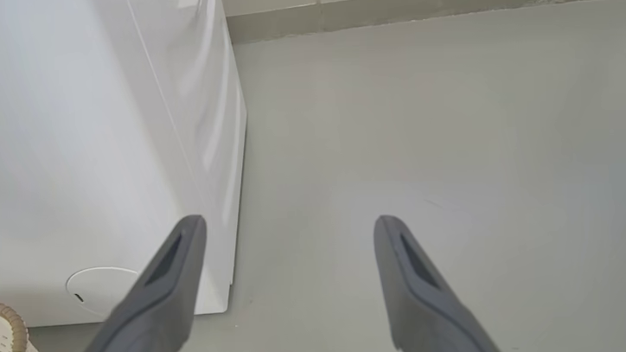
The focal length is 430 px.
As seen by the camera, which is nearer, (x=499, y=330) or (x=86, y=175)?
(x=86, y=175)

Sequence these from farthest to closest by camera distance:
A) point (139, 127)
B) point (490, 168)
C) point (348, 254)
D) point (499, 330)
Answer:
point (490, 168), point (348, 254), point (499, 330), point (139, 127)

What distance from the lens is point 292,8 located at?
3.214 feet

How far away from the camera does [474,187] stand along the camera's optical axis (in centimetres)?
61.1

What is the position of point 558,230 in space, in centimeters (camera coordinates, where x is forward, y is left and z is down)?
(54.7, -29.8, 6.6)

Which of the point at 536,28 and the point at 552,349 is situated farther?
the point at 536,28

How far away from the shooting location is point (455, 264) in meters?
0.523

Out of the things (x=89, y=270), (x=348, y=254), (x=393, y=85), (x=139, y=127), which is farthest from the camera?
(x=393, y=85)

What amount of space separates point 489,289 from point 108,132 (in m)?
0.427

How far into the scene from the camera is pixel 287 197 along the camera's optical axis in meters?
0.628

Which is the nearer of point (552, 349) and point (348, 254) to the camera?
point (552, 349)

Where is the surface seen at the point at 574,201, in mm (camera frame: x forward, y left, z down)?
(577, -335, 32)

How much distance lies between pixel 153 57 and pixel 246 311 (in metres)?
0.315

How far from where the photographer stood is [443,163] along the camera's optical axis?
65.2 centimetres

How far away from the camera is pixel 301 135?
73.7 cm

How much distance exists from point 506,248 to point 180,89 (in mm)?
418

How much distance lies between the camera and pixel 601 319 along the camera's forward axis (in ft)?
1.514

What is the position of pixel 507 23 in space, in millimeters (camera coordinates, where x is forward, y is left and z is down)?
(956, -426, -334)

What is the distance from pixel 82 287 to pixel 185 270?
41.0cm

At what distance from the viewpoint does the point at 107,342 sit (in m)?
0.067

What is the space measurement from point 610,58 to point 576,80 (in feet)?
0.360

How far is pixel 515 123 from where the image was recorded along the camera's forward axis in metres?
0.702

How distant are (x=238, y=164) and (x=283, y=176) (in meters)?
0.075
